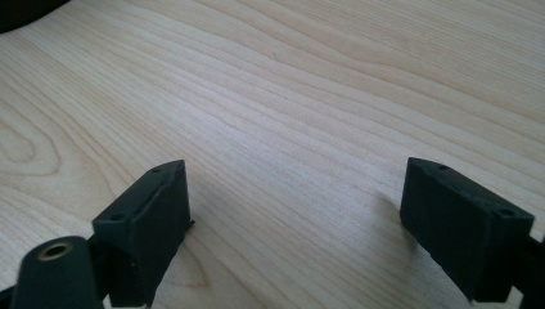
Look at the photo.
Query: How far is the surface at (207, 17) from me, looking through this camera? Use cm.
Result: About 15.9 cm
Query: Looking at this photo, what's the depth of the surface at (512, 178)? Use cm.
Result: About 11.1 cm
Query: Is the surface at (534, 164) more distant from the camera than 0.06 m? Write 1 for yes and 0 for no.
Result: 1
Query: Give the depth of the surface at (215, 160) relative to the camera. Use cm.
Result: About 11.5 cm
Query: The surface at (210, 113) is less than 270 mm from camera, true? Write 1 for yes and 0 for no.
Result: 1
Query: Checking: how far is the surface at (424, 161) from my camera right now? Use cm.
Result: About 8.3 cm
